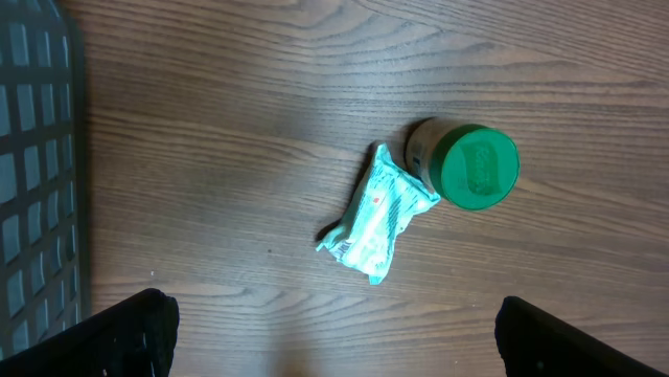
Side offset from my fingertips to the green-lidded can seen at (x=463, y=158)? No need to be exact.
10 cm right to line up with the green-lidded can seen at (x=463, y=158).

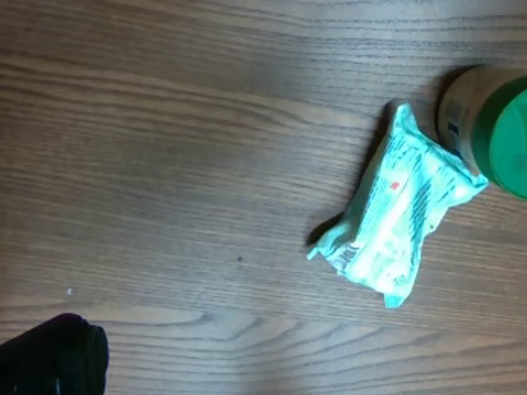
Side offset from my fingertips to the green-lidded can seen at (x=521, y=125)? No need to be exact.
10 cm right to line up with the green-lidded can seen at (x=521, y=125).

